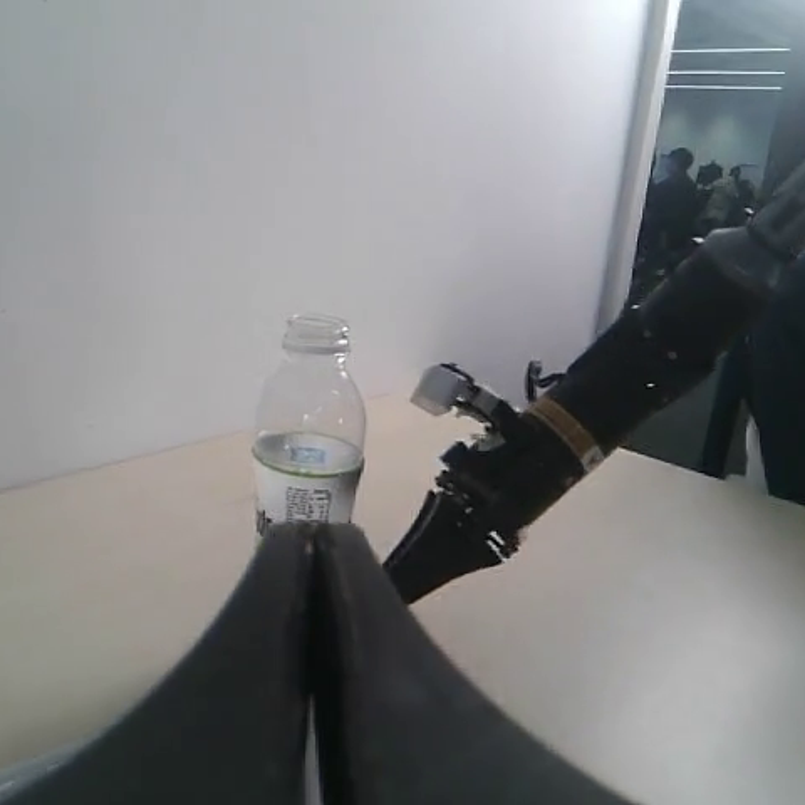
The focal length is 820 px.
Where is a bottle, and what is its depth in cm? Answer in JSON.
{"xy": [309, 415], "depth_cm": 47.7}
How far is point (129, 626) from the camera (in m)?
0.532
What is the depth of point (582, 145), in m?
1.176
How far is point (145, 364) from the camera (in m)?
0.769
